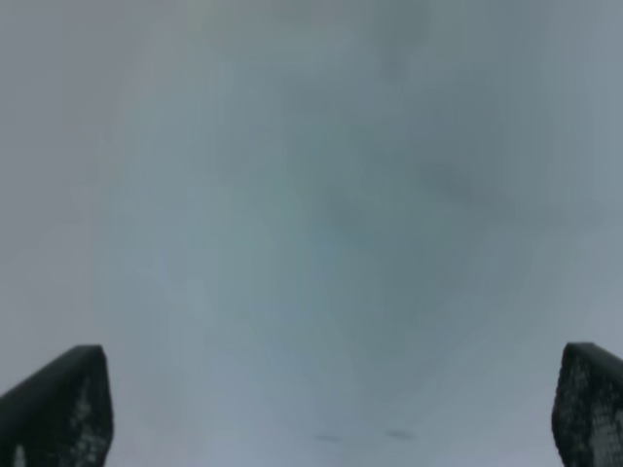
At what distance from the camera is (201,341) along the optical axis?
0.26m

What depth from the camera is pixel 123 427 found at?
269mm

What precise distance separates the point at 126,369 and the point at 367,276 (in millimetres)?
115

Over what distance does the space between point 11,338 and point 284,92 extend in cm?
16.3

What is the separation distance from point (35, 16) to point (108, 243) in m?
0.10

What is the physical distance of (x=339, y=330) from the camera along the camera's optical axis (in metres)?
0.26

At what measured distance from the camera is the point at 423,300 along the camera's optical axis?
257mm

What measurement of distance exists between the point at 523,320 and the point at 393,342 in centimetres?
5.6

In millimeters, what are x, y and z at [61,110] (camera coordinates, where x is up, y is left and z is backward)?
(53, 108, -257)

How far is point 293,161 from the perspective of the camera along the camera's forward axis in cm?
25.4

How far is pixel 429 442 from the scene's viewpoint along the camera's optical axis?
10.37 inches

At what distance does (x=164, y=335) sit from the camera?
264mm

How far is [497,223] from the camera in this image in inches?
9.94

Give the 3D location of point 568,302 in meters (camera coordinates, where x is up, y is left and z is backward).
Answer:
(-0.029, -0.109, -0.254)

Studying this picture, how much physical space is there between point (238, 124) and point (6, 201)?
4.24 inches

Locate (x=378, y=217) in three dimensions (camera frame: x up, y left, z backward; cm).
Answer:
(0.7, -2.8, -25.5)

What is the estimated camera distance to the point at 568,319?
25.5 cm

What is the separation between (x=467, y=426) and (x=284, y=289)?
0.10 meters
